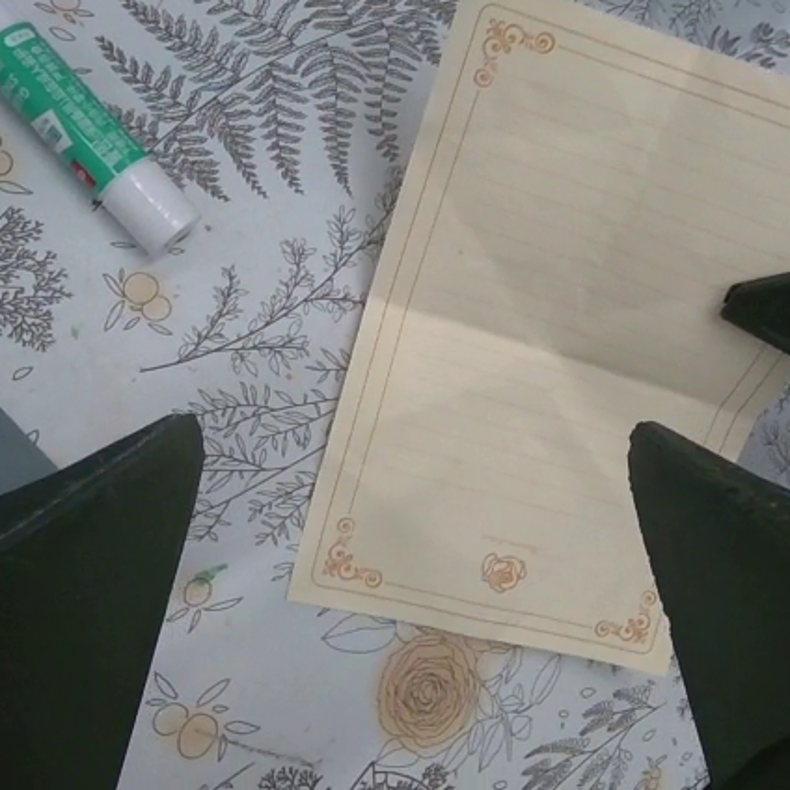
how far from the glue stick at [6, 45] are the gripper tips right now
My estimate: 15.6 centimetres.
